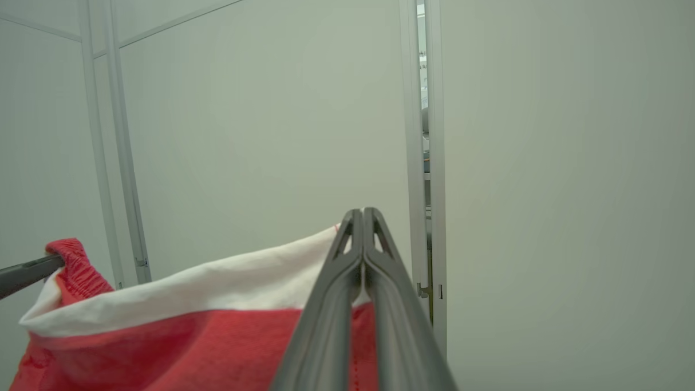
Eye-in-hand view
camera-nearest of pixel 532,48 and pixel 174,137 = pixel 532,48
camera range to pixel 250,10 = 70 centimetres
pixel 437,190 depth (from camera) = 62 centimetres
